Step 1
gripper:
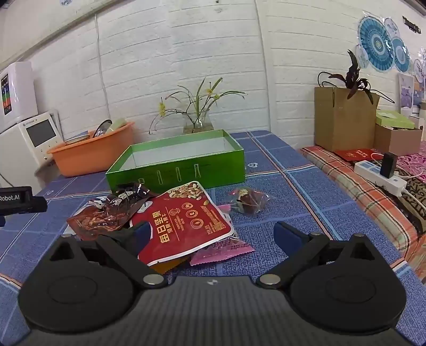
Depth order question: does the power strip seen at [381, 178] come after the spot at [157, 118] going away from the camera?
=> nope
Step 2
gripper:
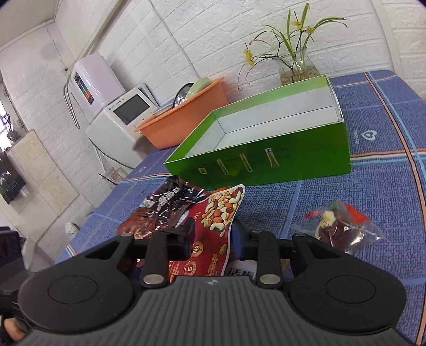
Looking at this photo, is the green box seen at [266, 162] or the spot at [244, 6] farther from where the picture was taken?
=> the spot at [244, 6]
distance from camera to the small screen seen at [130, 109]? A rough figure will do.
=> 802 mm
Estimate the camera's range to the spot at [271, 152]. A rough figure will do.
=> 223 mm
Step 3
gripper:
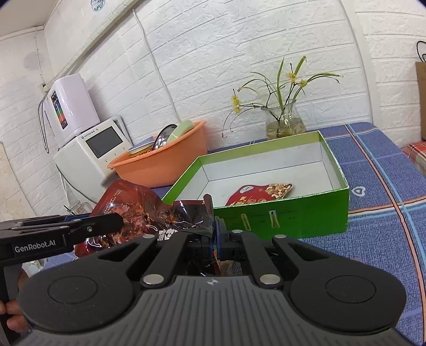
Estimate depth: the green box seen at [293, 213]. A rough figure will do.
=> 214 mm
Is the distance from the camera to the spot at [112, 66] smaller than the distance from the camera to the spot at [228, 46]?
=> nope
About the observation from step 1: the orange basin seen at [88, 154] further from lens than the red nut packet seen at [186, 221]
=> yep
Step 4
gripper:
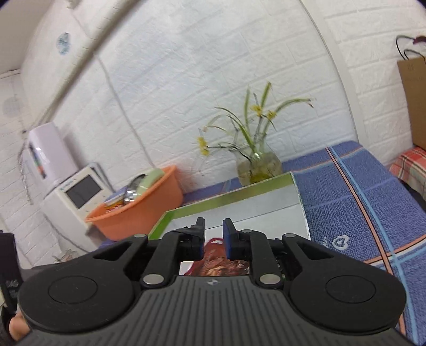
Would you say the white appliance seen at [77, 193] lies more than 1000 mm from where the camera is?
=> nope
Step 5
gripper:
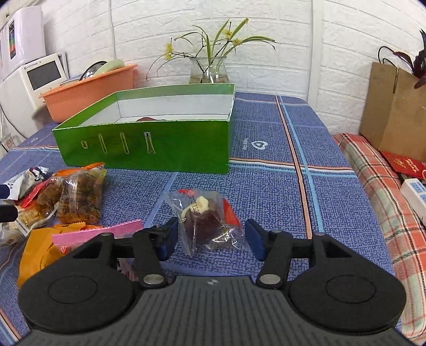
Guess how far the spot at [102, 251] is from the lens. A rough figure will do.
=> 67 mm
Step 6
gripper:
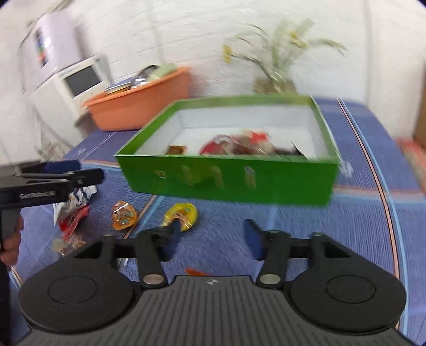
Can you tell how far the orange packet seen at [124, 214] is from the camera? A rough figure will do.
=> 236 mm
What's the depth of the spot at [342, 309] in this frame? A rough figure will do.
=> 36 mm
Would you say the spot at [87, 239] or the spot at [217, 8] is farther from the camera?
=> the spot at [217, 8]
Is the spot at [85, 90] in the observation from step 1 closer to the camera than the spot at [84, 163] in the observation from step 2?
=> yep
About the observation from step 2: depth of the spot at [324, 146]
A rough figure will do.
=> 187 mm
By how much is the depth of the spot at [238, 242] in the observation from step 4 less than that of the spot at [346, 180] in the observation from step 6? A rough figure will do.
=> 136 mm
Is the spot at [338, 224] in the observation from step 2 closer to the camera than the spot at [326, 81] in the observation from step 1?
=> yep
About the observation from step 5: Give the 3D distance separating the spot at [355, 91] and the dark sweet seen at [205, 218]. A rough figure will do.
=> 636 mm
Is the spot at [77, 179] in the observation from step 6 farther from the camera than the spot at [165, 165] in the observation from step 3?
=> nope
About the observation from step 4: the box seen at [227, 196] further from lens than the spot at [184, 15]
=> nope
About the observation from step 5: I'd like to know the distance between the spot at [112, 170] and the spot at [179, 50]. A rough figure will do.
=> 475 mm
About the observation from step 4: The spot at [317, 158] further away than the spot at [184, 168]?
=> nope
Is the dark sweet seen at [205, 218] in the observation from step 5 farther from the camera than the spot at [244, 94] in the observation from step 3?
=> nope
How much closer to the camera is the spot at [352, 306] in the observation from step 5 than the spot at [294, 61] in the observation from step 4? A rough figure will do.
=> 386 mm
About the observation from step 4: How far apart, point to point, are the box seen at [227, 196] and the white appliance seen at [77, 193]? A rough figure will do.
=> 661 mm
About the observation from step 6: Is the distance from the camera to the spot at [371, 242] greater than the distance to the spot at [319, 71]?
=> nope
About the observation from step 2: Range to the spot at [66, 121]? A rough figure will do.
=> 954 mm
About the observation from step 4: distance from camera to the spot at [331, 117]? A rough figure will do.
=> 453 mm
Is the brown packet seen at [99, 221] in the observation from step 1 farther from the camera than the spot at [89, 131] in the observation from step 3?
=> nope
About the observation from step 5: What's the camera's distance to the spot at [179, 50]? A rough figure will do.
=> 534 mm
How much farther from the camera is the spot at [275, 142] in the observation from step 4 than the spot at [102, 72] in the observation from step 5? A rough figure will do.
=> 128 mm
